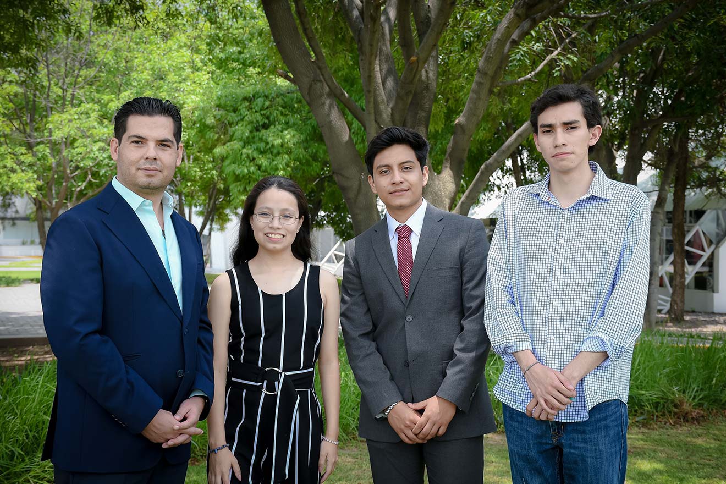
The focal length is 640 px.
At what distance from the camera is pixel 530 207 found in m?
2.89

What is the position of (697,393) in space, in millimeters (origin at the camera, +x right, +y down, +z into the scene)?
(3500, 1587, 6699)

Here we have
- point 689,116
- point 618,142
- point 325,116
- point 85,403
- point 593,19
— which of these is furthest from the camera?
point 618,142

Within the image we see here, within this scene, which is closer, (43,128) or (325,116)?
(325,116)

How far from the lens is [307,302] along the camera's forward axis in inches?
118

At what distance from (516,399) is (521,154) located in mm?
14151

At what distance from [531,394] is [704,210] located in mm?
19063

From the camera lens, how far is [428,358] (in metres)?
2.92

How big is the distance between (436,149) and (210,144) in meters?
7.39

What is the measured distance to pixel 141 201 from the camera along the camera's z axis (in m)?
2.68

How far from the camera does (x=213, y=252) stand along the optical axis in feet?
131

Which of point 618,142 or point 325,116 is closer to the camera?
point 325,116

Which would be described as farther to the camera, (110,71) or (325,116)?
(110,71)

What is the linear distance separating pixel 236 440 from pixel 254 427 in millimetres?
96

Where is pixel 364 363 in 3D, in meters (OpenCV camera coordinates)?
(0.01, 0.56, 2.97)

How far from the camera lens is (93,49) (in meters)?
19.1

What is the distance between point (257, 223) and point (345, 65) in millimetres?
8846

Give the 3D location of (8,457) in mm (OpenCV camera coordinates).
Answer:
(-2505, 1526, 4520)

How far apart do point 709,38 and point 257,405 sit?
329 inches

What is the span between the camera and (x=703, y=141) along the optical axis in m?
15.9

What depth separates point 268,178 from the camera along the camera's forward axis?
125 inches

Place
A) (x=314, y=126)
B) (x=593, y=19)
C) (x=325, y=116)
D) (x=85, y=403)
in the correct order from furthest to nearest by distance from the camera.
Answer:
(x=314, y=126) > (x=593, y=19) > (x=325, y=116) > (x=85, y=403)

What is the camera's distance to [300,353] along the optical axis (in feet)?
9.71
